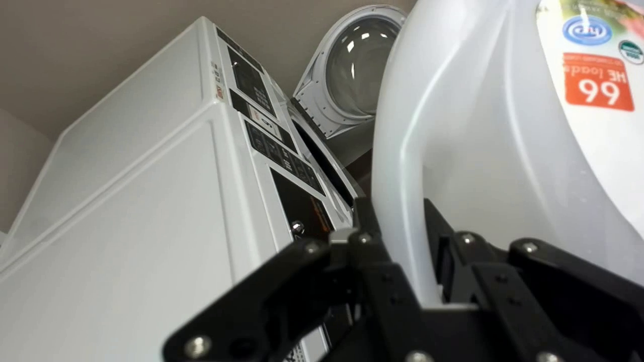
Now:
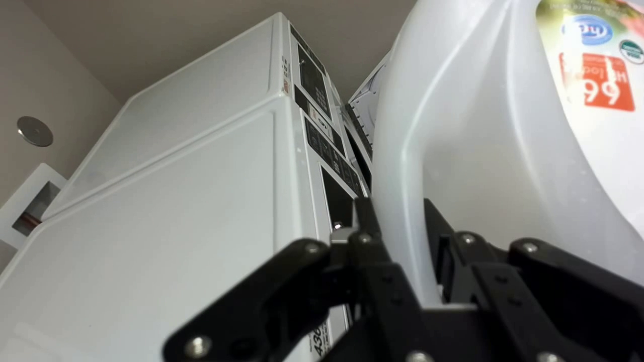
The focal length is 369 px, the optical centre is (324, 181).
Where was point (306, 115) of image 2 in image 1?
[246, 118]
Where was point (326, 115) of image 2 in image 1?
[270, 113]
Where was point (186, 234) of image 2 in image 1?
[139, 267]
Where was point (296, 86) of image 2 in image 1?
[231, 90]
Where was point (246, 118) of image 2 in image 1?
[184, 133]
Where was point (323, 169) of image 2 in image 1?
[272, 170]
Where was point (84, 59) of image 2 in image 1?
[1, 101]
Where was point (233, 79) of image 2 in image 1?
[166, 94]
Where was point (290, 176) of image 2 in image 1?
[236, 184]
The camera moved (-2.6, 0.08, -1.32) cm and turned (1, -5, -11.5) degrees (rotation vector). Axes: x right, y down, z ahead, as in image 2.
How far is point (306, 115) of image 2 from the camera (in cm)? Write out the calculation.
In image 1: (246, 118)
Lens distortion: small
With the camera's turn undone = (246, 118) rotated by (-1, 5, 11.5) degrees = (292, 114)
Shift in x = 292 - 306 = -14 px
Pixels from centre = 292 - 324 = -32 px
Depth = (focal length · move right - pixels from centre · move ahead) / shift = (369 · (-2.6) - (-32) · (-1.32)) / (-14) = (-959.4 - 42.24) / (-14) = -1001.64 / (-14) = 71.5 cm
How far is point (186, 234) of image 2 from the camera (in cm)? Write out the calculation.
In image 1: (139, 267)
Lens distortion: small
With the camera's turn undone = (139, 267) rotated by (-1, 5, 11.5) degrees = (164, 236)
Shift in x = 164 - 186 = -22 px
Pixels from centre = 164 - 324 = -160 px
Depth = (focal length · move right - pixels from centre · move ahead) / shift = (369 · (-2.6) - (-160) · (-1.32)) / (-22) = (-959.4 - 211.2) / (-22) = -1170.6 / (-22) = 53.2 cm
